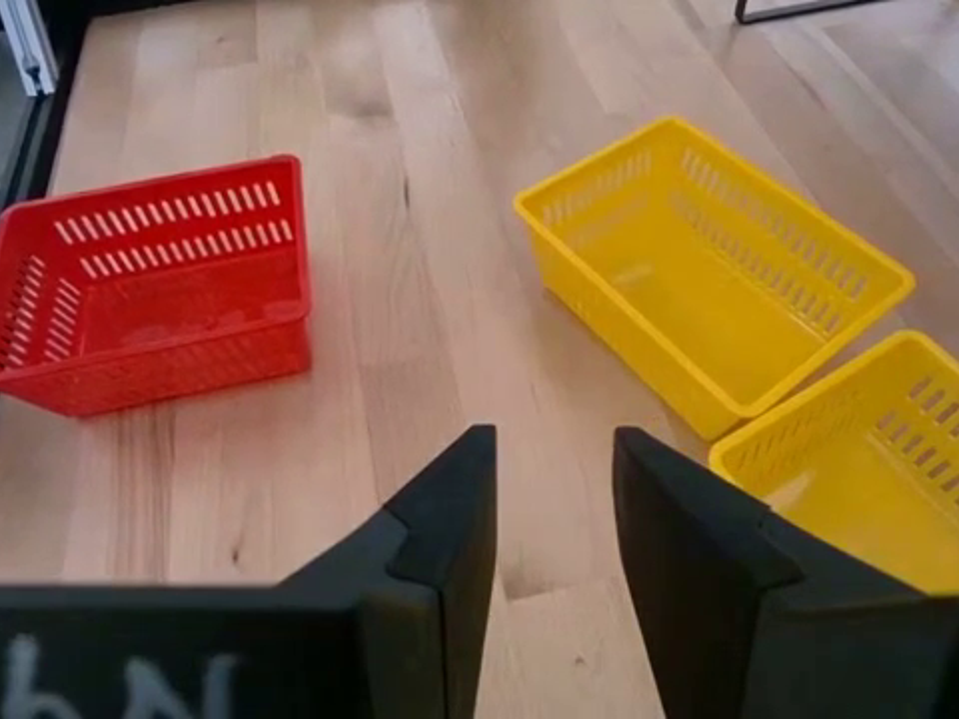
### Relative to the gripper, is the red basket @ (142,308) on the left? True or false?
true

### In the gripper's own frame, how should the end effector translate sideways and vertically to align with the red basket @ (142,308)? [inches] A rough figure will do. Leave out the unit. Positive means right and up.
(-8, -2)

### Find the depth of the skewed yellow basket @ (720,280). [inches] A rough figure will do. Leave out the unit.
14

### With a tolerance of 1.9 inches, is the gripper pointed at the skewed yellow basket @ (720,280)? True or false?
false

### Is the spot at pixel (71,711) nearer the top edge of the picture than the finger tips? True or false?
false

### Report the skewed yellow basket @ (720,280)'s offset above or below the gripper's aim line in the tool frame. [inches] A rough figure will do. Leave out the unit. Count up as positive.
-1

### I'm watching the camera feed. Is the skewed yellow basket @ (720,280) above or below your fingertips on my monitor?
above

